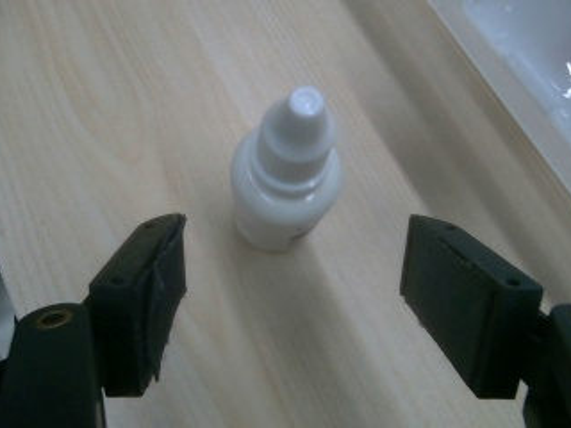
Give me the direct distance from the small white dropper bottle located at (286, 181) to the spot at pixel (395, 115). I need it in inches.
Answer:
3.5 in
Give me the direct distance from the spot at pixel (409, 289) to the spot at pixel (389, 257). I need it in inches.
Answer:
2.2 in
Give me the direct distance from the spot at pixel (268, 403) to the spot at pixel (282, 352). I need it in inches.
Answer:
0.7 in
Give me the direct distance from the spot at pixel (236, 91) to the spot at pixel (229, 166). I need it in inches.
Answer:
1.3 in
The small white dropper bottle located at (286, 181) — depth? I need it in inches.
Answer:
4.0 in
